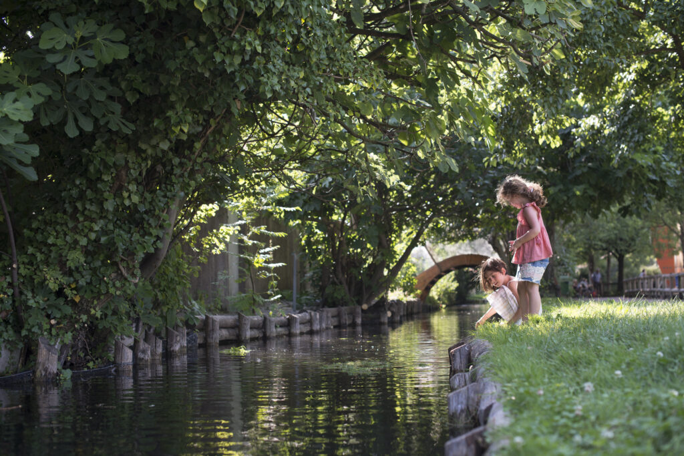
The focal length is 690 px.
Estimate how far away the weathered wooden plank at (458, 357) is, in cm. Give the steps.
Edges: (469, 343), (451, 374)
Real size ≈ 32.1 cm
Size in pixels = √((469 - 451)² + (374 - 343)²) = 36 px
Depth = focal length × real size / size in pixels = 690 × 32.1 / 36 = 615.2 cm
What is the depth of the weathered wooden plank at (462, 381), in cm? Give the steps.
Edges: (449, 384), (470, 376)
Real size ≈ 16.5 cm
Size in pixels = √((470 - 449)² + (384 - 376)²) = 22 px
Depth = focal length × real size / size in pixels = 690 × 16.5 / 22 = 517.5 cm
